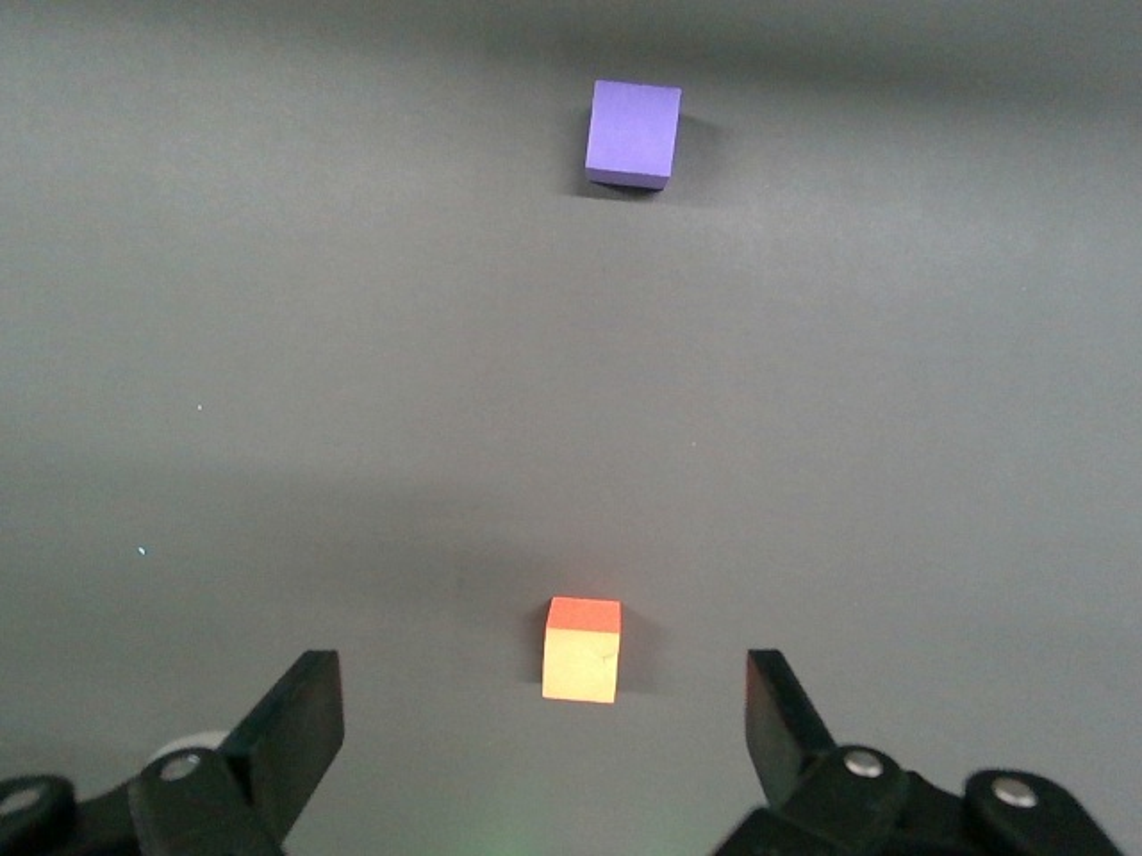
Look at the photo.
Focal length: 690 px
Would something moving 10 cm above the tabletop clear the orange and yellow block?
yes

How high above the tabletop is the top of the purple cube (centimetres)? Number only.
6.3

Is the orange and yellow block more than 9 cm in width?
no

